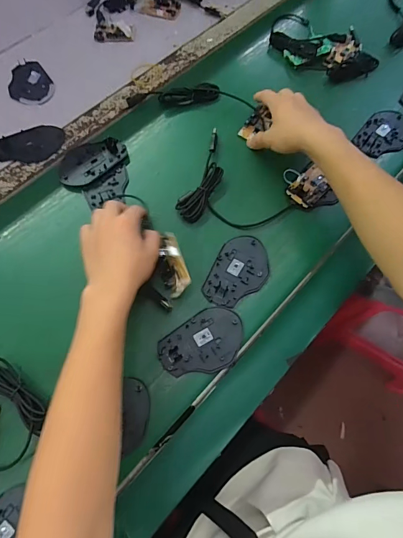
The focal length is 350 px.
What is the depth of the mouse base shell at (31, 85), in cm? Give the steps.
Opposite edges: (8, 85), (54, 86)
Real size ≈ 8.3 cm
Size in pixels = √((54 - 8)² + (86 - 85)²) = 46 px
Depth = focal length × real size / size in pixels = 350 × 8.3 / 46 = 63.2 cm
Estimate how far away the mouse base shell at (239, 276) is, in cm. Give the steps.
Opposite edges: (257, 238), (222, 307)
Real size ≈ 10.4 cm
Size in pixels = √((257 - 222)² + (307 - 238)²) = 77 px
Depth = focal length × real size / size in pixels = 350 × 10.4 / 77 = 47.3 cm
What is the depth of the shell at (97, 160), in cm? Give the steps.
Opposite edges: (60, 181), (124, 144)
Real size ≈ 11.5 cm
Size in pixels = √((124 - 60)² + (181 - 144)²) = 74 px
Depth = focal length × real size / size in pixels = 350 × 11.5 / 74 = 54.4 cm
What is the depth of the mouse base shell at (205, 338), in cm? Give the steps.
Opposite edges: (164, 370), (239, 317)
Real size ≈ 11.3 cm
Size in pixels = √((239 - 164)² + (370 - 317)²) = 92 px
Depth = focal length × real size / size in pixels = 350 × 11.3 / 92 = 43.0 cm
